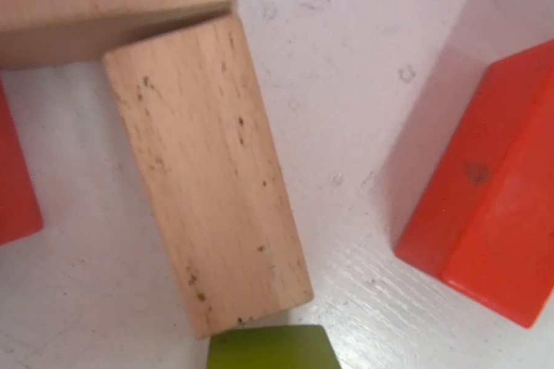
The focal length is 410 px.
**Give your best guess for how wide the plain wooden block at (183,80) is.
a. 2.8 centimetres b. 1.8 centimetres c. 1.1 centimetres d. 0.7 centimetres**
a

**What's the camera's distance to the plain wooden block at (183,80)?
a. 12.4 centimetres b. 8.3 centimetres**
b

